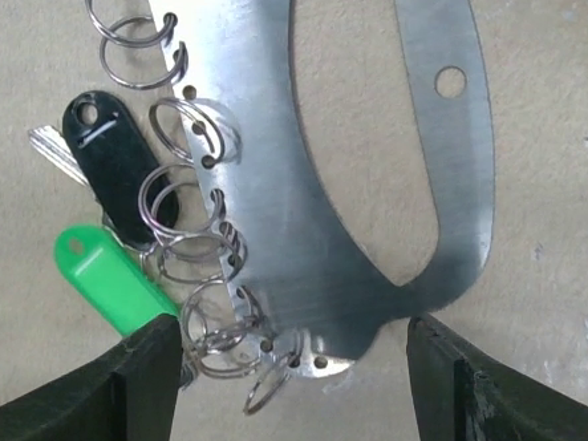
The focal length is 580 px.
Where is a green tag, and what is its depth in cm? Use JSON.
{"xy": [100, 270], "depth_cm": 17.8}
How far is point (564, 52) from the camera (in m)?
0.145
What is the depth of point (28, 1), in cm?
16.8
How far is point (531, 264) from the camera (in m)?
0.159
